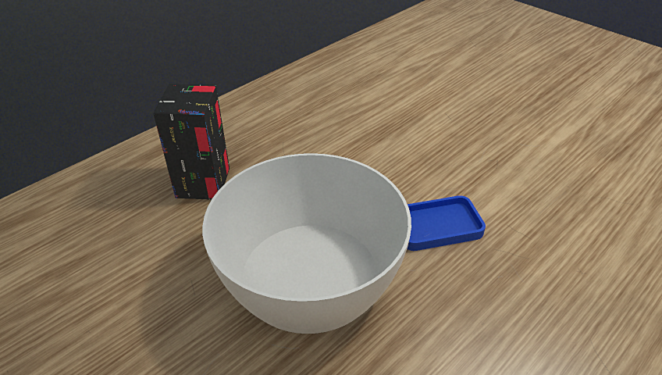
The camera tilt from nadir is 49 degrees.
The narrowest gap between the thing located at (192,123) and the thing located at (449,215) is 0.180 m.
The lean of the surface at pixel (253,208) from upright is 18 degrees.
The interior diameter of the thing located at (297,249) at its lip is 0.165 m.
